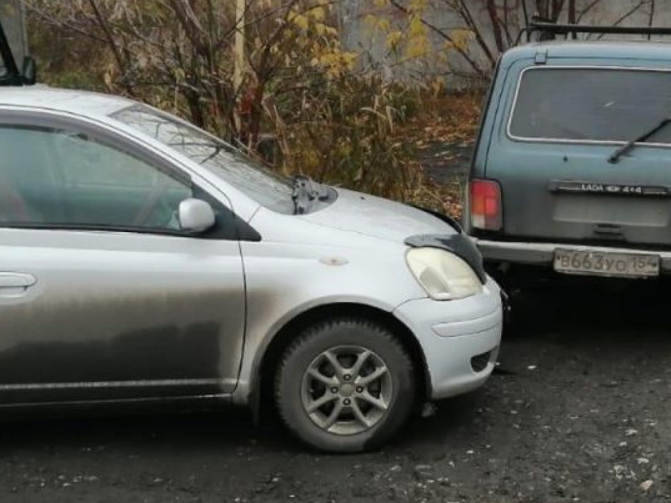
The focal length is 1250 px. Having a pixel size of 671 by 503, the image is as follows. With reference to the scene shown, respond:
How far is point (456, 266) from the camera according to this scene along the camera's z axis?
556 cm

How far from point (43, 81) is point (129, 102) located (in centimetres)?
1328

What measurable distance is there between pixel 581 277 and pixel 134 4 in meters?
3.65

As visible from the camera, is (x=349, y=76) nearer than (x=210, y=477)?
No

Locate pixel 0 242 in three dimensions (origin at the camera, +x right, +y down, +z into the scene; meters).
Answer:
(-1.37, -0.04, 5.06)

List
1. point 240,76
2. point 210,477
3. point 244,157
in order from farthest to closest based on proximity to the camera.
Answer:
point 240,76, point 244,157, point 210,477

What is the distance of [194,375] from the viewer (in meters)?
5.24

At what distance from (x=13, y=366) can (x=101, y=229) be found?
26.3 inches

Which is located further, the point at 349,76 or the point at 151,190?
the point at 349,76

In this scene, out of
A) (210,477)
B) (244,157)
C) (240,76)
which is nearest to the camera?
(210,477)

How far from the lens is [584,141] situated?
276 inches

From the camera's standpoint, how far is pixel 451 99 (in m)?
19.9

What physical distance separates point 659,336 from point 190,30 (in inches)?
143

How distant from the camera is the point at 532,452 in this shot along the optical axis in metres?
5.40

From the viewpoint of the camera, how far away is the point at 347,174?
970cm

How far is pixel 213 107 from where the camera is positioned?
28.4 ft

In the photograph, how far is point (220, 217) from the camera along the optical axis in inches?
205

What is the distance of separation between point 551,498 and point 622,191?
238cm

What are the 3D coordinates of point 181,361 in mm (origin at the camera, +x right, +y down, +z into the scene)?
(-640, 457, 5203)

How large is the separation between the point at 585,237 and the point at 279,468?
248 centimetres

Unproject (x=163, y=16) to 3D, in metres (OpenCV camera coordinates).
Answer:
(-1.20, -1.63, 8.61)

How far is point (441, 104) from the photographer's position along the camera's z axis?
19410 millimetres

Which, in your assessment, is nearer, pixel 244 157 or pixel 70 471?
pixel 70 471
